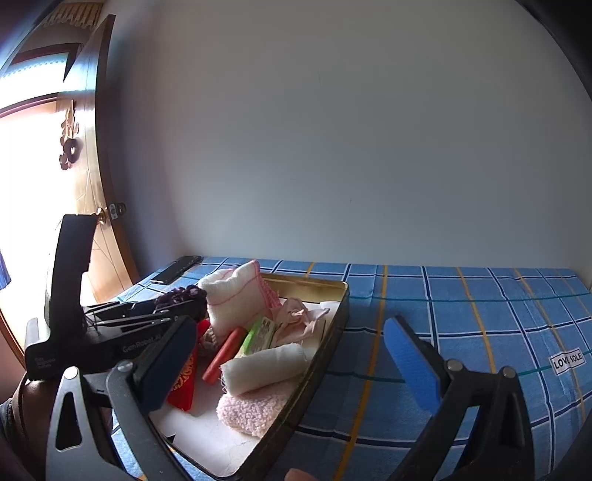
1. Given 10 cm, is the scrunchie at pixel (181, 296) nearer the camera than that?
No
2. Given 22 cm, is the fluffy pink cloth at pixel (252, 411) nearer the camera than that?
Yes
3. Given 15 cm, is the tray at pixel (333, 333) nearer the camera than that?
No
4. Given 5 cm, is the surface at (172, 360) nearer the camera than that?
No
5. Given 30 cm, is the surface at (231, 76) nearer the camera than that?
No
